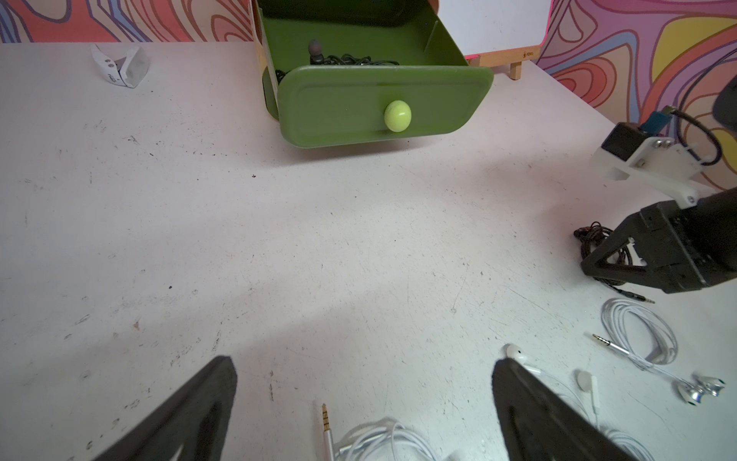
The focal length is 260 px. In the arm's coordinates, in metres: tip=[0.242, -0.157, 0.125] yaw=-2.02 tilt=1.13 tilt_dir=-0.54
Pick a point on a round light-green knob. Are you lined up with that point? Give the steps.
Round light-green knob: at (397, 114)
Going straight down, the gripper lands at: (341, 404)
Offset right in the image ~ 0.027 m
Offset up in the image ~ 0.186 m
Image right, in the arm's axes = (cos(yaw), sin(yaw)) = (cos(-2.02), sin(-2.02)) = (-0.434, -0.901)
Image up, in the arm's axes = (-sin(yaw), cos(yaw)) = (0.901, -0.434)
Move = offset right * image right + offset up * image up = 0.027 * (-0.434, -0.901) + 0.186 * (0.901, -0.434) = (0.156, -0.105) m
Goal = tip + move = (0.242, -0.157) + (0.156, -0.105) = (0.398, -0.262) m
Distance to move = sqrt(0.156**2 + (-0.105)**2) = 0.188 m
Lined up (within 0.02 m)? 0.188 >= 0.02, so no
